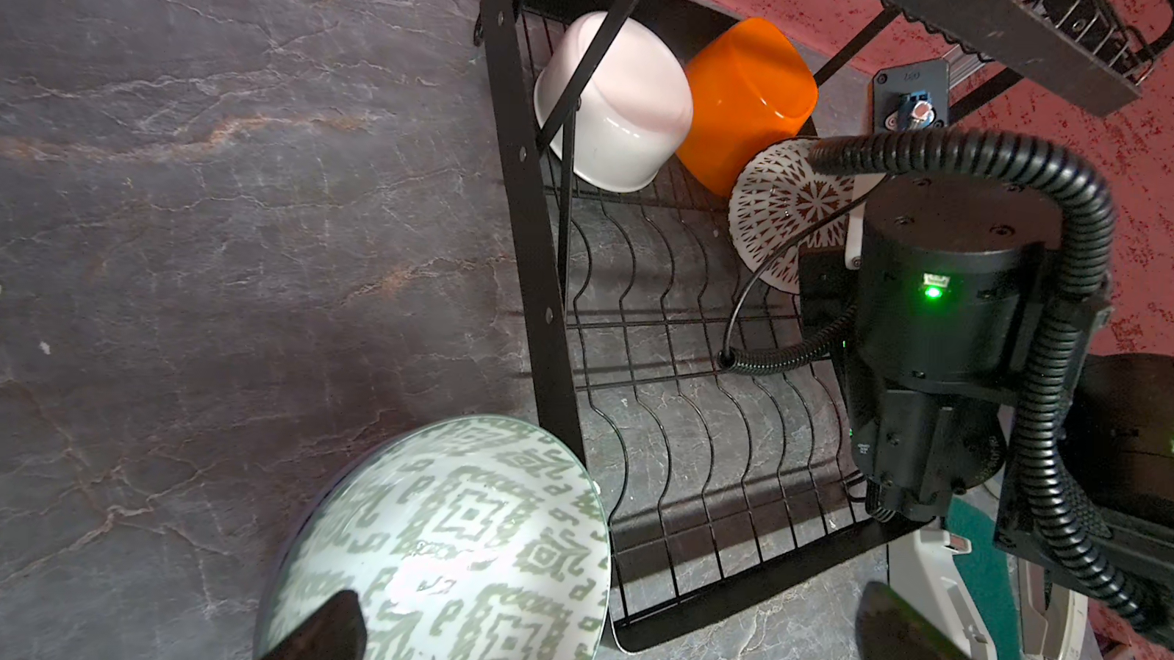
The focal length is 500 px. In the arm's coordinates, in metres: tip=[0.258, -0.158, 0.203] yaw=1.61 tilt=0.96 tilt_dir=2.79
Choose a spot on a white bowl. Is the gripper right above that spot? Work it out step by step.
White bowl: at (456, 528)
Spot straight below the gripper: (457, 588)
Gap right in the image: about -0.004 m
Gap up in the image: about 0.020 m
Image right, in the arm's axes = (cos(yaw), sin(yaw)) = (cos(1.61), sin(1.61)) = (-0.039, 0.999)
Image up, in the arm's axes = (-sin(yaw), cos(yaw)) = (-0.999, -0.039)
Move = gap right * image right + gap up * image up = -0.004 * (-0.039, 0.999) + 0.020 * (-0.999, -0.039) = (-0.020, -0.005) m
Target = tip + move = (0.258, -0.158) + (-0.020, -0.005) = (0.238, -0.163) m
Distance to move = sqrt((-0.020)^2 + (-0.005)^2) = 0.021 m
Lined up (within 0.02 m)? 0.021 >= 0.02, so no
